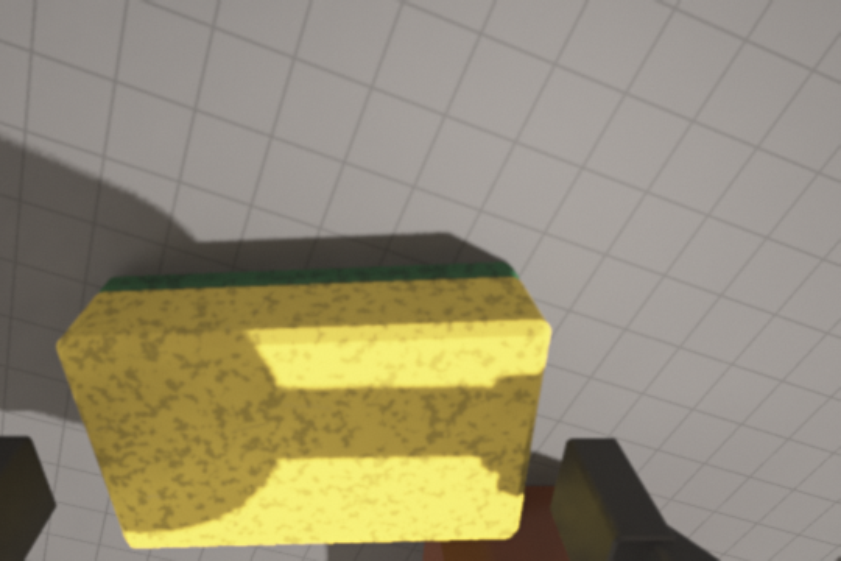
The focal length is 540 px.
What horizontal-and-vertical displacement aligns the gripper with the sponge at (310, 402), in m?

0.003 to the right / 0.020 up

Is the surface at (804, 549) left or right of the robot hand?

right

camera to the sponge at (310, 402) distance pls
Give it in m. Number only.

0.100

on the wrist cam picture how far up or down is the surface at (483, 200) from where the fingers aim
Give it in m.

0.051 up

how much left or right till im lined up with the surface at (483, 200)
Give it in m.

0.037 to the right

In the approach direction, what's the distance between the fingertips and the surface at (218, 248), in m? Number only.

0.024

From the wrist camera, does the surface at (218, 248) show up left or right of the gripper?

left

